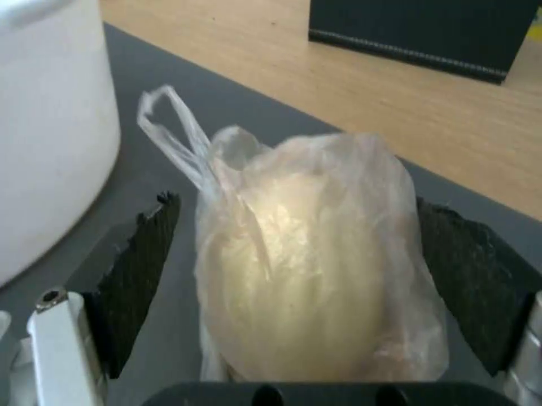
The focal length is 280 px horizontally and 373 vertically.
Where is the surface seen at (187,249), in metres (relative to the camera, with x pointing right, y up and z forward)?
(-0.050, -0.021, 0.165)

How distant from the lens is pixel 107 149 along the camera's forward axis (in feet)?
0.616

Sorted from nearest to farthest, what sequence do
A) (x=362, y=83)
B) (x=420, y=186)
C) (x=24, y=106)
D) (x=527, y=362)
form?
1. (x=527, y=362)
2. (x=24, y=106)
3. (x=420, y=186)
4. (x=362, y=83)

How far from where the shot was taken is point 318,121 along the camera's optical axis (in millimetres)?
236

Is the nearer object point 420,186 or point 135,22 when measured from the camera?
point 420,186

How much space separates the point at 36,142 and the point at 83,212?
0.174 feet

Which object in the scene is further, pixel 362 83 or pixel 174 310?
pixel 362 83

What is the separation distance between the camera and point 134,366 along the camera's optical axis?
0.423 feet

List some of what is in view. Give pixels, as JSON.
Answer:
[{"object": "clear baggie", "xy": [305, 265]}]

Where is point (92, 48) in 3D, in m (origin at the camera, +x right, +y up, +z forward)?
(-0.101, 0.066, 0.156)

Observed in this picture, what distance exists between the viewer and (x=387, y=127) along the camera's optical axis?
23.2 cm

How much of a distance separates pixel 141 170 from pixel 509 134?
0.294m

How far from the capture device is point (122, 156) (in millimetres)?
211

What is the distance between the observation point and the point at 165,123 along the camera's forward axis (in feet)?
0.773

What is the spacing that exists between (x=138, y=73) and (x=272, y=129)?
0.157 m

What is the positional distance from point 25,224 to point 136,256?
0.095 m

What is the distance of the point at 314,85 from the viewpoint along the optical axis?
271 mm

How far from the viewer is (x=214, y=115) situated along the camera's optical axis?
0.788 ft
